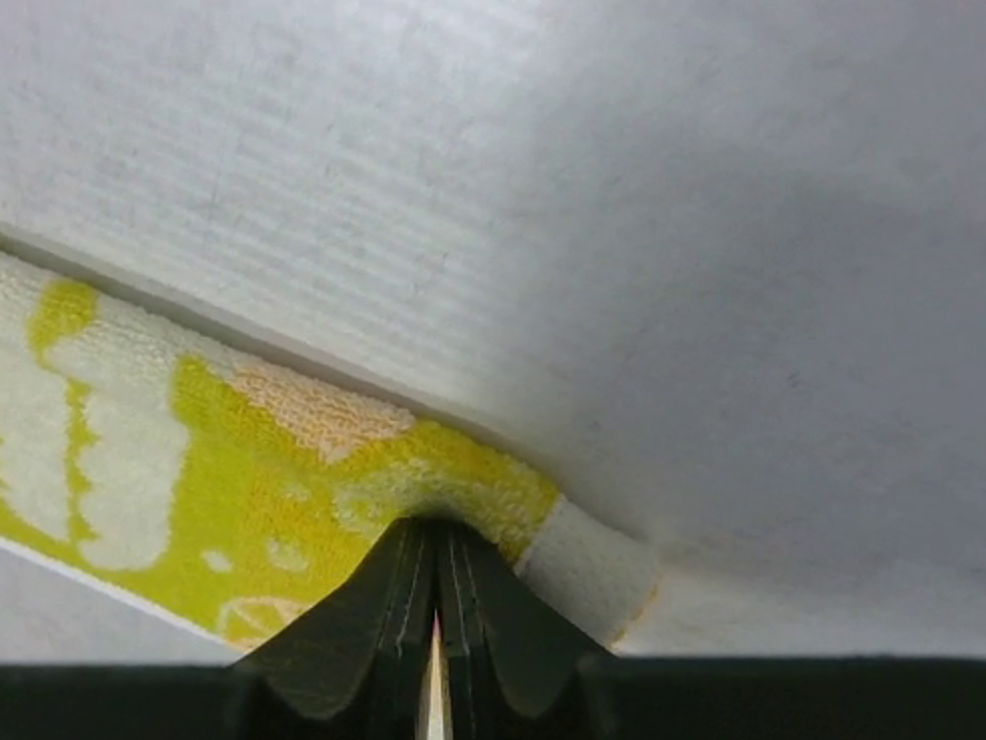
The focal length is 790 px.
How far is it, along the gripper's heading, from the fingertips to the towel at 143,450? Tell me briefly.

Estimated 1.8 centimetres.

Compute the lateral displacement of the towel at 143,450 from the center of the fingertips. Reply in plain English.

5.8 centimetres to the left to line up with the towel at 143,450.

